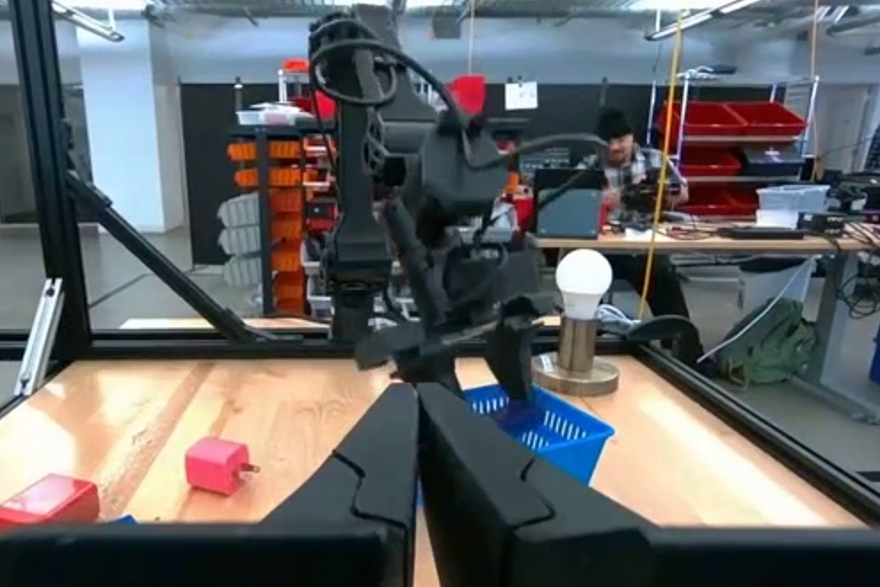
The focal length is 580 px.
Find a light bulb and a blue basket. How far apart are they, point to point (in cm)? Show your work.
Light bulb: at (580, 276), depth ≈ 61.4 cm
Blue basket: at (541, 427), depth ≈ 48.5 cm
Difference across the image ≈ 15.8 cm
Depth difference = 61.4 − 48.5 = 12.9 cm
Total distance = √(difference across the image² + depth difference²) = √(15.8² + 12.9²) = 20.4 cm
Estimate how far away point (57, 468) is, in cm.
47.7
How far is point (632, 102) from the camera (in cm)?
402.7
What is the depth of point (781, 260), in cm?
264.7
